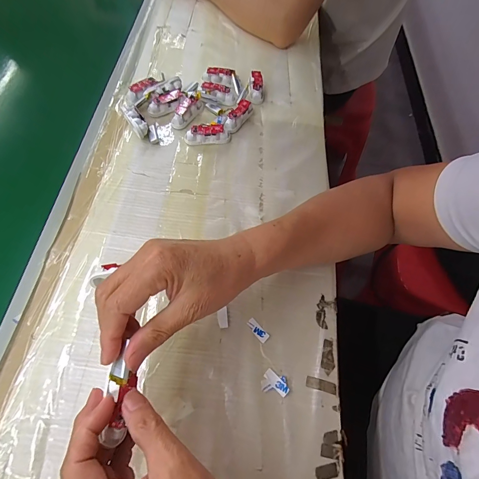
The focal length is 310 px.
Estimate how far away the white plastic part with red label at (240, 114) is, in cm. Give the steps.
Edges: (250, 101), (226, 129)
True size ≈ 5.4 cm
Size in pixels = √((250 - 226)² + (129 - 101)²) = 37 px
Depth = focal length × true size / size in pixels = 310 × 5.4 / 37 = 45.2 cm
